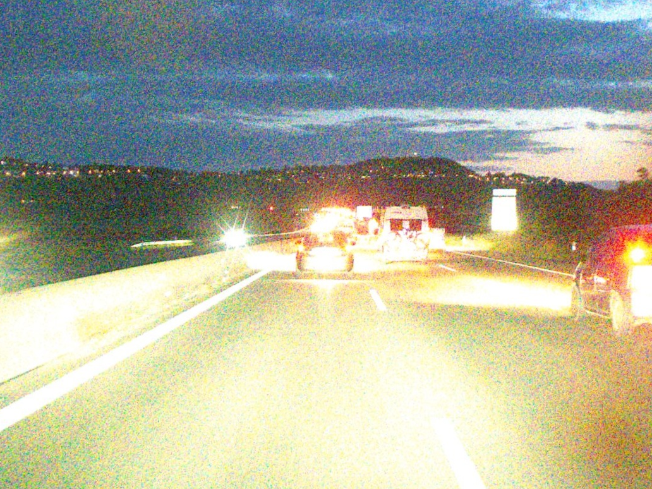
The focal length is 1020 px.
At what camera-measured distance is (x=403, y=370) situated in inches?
449

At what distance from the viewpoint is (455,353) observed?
42.5ft

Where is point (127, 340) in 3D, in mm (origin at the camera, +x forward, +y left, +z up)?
(14196, 2739, -1256)

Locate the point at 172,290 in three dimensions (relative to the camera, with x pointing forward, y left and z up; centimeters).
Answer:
(2092, 312, -90)

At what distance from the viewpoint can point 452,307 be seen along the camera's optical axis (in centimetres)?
2061

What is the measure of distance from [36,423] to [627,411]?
497 cm

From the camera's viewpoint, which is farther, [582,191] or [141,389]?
[582,191]

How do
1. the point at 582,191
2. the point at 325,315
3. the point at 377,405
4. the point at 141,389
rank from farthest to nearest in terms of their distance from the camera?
the point at 582,191
the point at 325,315
the point at 141,389
the point at 377,405

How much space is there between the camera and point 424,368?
450 inches

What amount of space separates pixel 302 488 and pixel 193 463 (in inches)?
39.9

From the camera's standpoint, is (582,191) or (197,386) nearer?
(197,386)

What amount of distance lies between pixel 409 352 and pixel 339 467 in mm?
6352

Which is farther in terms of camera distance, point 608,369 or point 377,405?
point 608,369

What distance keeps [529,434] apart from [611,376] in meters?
3.49

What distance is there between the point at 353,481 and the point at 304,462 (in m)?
0.62

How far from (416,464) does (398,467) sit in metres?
0.13

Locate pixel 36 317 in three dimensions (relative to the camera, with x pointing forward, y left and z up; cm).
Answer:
(1186, 332, -80)

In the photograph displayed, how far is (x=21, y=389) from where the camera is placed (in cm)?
986

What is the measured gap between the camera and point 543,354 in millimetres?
12905

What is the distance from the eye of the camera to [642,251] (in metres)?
14.2

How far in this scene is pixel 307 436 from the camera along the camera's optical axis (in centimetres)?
760

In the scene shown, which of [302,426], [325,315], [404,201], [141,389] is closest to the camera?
[302,426]

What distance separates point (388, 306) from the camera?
20.6m
